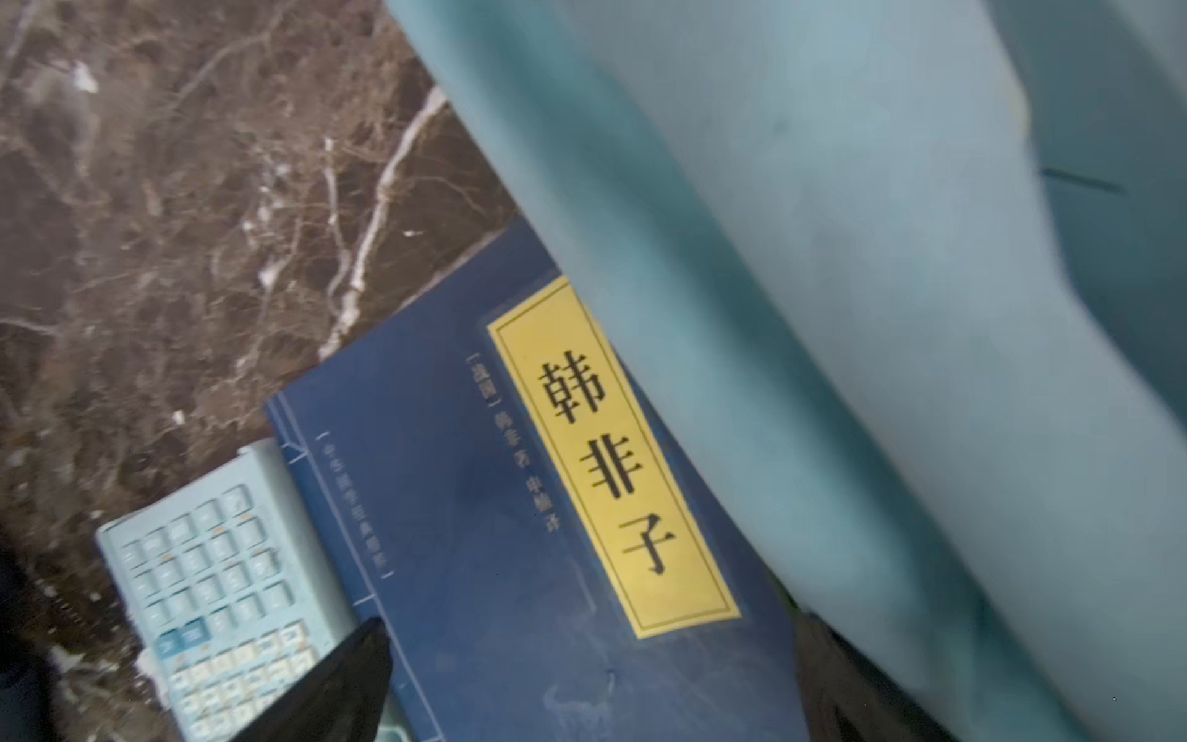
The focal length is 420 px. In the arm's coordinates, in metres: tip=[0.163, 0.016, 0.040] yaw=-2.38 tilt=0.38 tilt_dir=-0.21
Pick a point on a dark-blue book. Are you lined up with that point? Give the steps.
Dark-blue book: at (481, 514)
Going straight down, the gripper lands at: (602, 553)
Error right in the picture: about -0.037 m
Error up in the picture: about 0.006 m
Picture right, in the arm's axes = (cos(yaw), sin(yaw)) = (cos(-2.38), sin(-2.38)) = (-0.724, -0.690)
Picture up, in the arm's axes = (-sin(yaw), cos(yaw)) = (0.690, -0.724)
Move = error right * picture right + error up * picture up = -0.037 * (-0.724, -0.690) + 0.006 * (0.690, -0.724) = (0.031, 0.021) m
New position = tip + move = (0.163, 0.016) + (0.031, 0.021) = (0.194, 0.037) m
Distance to move = sqrt(0.031^2 + 0.021^2) = 0.037 m
Lined up (within 0.02 m)? 0.037 >= 0.02, so no
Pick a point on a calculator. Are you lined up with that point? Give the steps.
Calculator: at (212, 591)
Going straight down, the gripper lands at: (602, 553)
Error right in the picture: about -0.134 m
Error up in the picture: about -0.026 m
Picture right, in the arm's axes = (cos(yaw), sin(yaw)) = (cos(-2.38), sin(-2.38)) = (-0.724, -0.690)
Picture up, in the arm's axes = (-sin(yaw), cos(yaw)) = (0.690, -0.724)
Move = error right * picture right + error up * picture up = -0.134 * (-0.724, -0.690) + (-0.026) * (0.690, -0.724) = (0.079, 0.111) m
New position = tip + move = (0.163, 0.016) + (0.079, 0.111) = (0.242, 0.127) m
Distance to move = sqrt(0.079^2 + 0.111^2) = 0.136 m
Lined up (within 0.02 m)? 0.136 >= 0.02, so no
